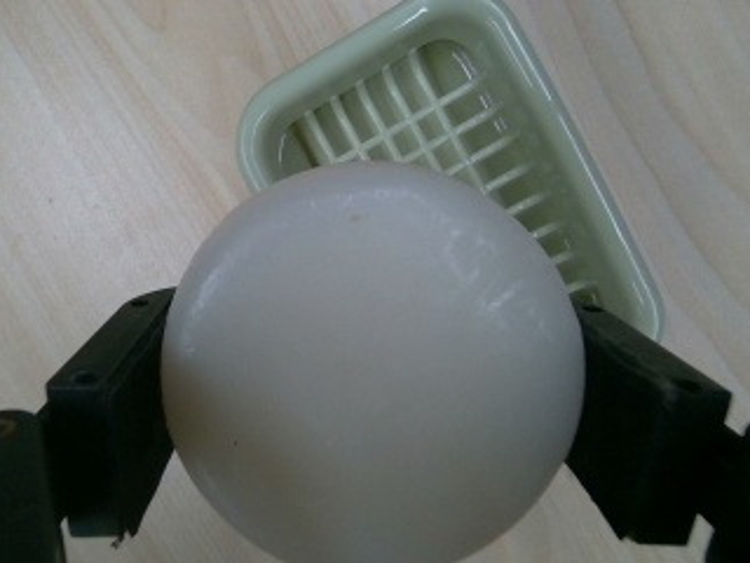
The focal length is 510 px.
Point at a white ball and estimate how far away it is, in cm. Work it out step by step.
Location: (373, 346)
Endpoints: (162, 363), (582, 363)
Size in the image = 582 - 162 = 420 px
Physical size ≈ 6.4 cm
Depth = focal length * physical size / size in the image = 510 * 6.4 / 420 = 7.8 cm
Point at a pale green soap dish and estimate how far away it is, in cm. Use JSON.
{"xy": [425, 92], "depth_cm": 15.5}
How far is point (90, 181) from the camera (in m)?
0.180
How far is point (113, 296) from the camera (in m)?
0.183
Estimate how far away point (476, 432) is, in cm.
7.3
